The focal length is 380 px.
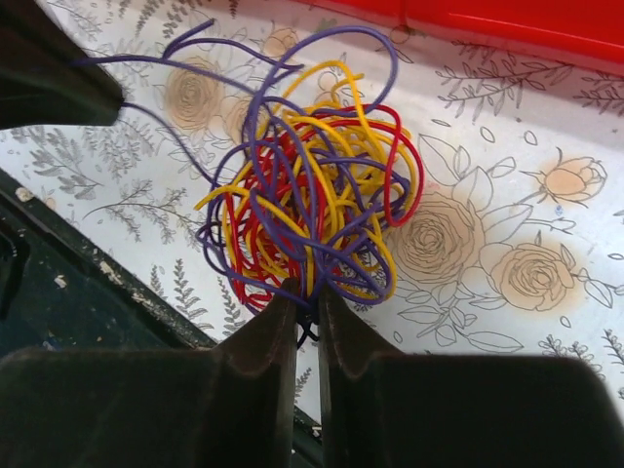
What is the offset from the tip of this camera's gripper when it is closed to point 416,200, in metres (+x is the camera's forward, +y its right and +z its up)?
(0.008, 0.044, 0.035)

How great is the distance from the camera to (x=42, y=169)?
0.262 meters

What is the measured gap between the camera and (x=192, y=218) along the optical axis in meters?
0.213

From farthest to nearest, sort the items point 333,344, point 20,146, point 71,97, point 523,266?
1. point 20,146
2. point 523,266
3. point 71,97
4. point 333,344

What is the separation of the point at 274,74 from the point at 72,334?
225 mm

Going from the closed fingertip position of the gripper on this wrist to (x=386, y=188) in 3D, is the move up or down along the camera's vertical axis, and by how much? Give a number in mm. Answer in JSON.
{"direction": "up", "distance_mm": 37}

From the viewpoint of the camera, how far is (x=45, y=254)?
0.909 ft

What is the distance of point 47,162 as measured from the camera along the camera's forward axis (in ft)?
0.851

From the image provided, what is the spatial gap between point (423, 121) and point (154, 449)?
0.159 m

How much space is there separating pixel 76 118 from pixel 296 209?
9.2 cm

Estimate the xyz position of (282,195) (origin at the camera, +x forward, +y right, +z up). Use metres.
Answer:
(0.140, -0.011, 0.016)

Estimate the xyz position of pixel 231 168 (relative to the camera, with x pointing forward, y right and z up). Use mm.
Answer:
(201, -42, 37)

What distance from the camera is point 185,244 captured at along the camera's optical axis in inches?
8.52

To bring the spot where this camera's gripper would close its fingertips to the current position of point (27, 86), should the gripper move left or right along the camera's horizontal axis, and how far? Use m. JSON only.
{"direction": "left", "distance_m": 0.088}

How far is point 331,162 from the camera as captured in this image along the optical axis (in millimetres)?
141

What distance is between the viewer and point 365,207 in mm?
159

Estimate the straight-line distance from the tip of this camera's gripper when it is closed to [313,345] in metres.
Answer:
0.052

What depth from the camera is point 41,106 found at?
0.132 meters

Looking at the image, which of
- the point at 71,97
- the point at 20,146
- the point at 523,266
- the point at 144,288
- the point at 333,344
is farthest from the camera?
the point at 20,146

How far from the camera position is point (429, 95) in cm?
16.0

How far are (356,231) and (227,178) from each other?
88 mm

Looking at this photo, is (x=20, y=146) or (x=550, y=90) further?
(x=20, y=146)

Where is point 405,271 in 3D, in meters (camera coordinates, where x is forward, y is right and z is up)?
(0.169, 0.041, -0.015)

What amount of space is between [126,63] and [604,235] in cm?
25.8

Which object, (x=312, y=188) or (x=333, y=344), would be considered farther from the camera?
(x=312, y=188)
